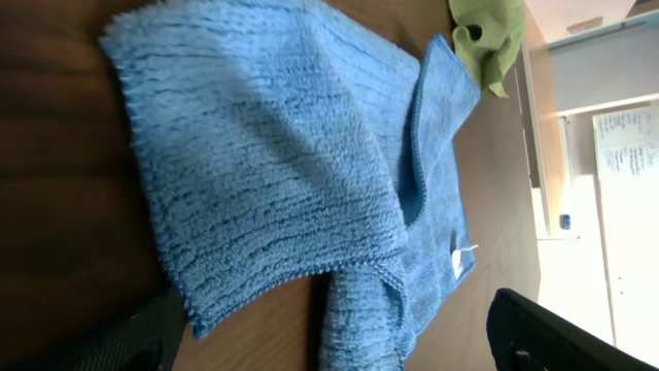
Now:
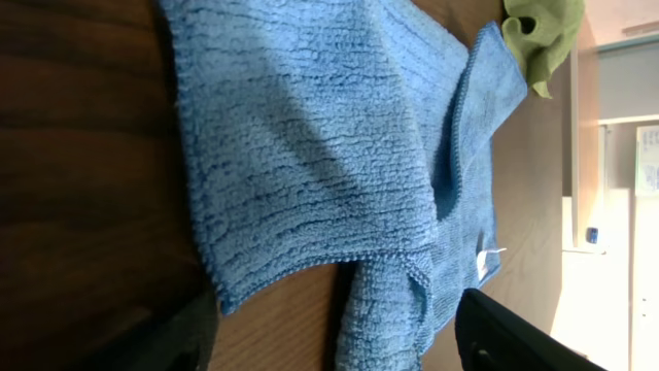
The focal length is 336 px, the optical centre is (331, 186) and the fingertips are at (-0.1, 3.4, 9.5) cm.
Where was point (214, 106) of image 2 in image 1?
[170, 143]
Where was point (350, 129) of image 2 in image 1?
[310, 147]
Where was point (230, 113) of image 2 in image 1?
[188, 146]
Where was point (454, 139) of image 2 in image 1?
[414, 147]
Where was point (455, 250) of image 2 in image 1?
[429, 253]
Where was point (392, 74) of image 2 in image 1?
[345, 92]
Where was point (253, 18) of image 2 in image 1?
[202, 55]
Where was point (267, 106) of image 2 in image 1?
[225, 135]
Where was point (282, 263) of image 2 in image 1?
[257, 282]
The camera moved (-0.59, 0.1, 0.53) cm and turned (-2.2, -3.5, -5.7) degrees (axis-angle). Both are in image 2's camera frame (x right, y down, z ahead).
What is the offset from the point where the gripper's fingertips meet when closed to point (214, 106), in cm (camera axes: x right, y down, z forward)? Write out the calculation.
Match in image 1: (170, 143)
Lens distortion: small
With the camera's turn undone = (170, 143) rotated by (2.2, 3.5, 5.7) degrees = (199, 117)
Disparity in x = 199 - 214 = -15 px
Pixels from centre = 199 - 331 = -132 px
Depth = (focal length * move right - pixels from centre * move ahead) / disparity = (336 * (-0.59) - (-132) * 0.53) / (-15) = (-198.24 - (-69.96)) / (-15) = -128.28 / (-15) = 8.6 cm
Right of the camera = (x - centre x) * depth / focal length = (214 - 331) * 8.6 / 336 = -3.0 cm
Down from the camera = (y - centre y) * depth / focal length = (106 - 186) * 8.6 / 336 = -2.0 cm
Offset = (right, down, depth) - fingertips = (-3.0, -2.0, 8.6) - (-0.1, 3.4, 9.5) = (-2.9, -5.4, -0.9) cm
If I closed now, would that point be between the fingertips? no
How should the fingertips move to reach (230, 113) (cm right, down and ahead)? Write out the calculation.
Match in image 1: (188, 146)
Lens distortion: small
With the camera's turn undone = (188, 146) rotated by (2.2, 3.5, 5.7) degrees = (216, 121)
Disparity in x = 216 - 230 = -14 px
Pixels from centre = 216 - 331 = -115 px
Depth = (focal length * move right - pixels from centre * move ahead) / disparity = (336 * (-0.59) - (-115) * 0.53) / (-14) = (-198.24 - (-60.95)) / (-14) = -137.29 / (-14) = 9.8 cm
Right of the camera = (x - centre x) * depth / focal length = (230 - 331) * 9.8 / 336 = -2.9 cm
Down from the camera = (y - centre y) * depth / focal length = (113 - 186) * 9.8 / 336 = -2.1 cm
Offset = (right, down, depth) - fingertips = (-2.9, -2.1, 9.8) - (-0.1, 3.4, 9.5) = (-2.8, -5.5, 0.3) cm
If I closed now, would that point be between the fingertips? no
